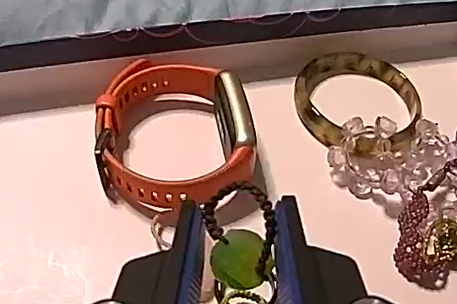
Would the orange smartwatch appear on the right or left if this photo were shown mirrored? right
If you scatter-plot the objects' pixel coordinates on matplotlib's default y-up axes without inverting them, which of the orange smartwatch or the green pendant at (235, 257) is plotted higher? the green pendant
To stop the green pendant from being pushed sideways into the orange smartwatch, which side of the green pendant should a stopper go on, left or right, as the camera sees it? left
Stretching a string straight from the camera to each, which of the orange smartwatch or the green pendant needs more string? the orange smartwatch
For a time-of-flight sensor at the lens, would the green pendant or the orange smartwatch return its echo later? Answer the green pendant or the orange smartwatch. the orange smartwatch
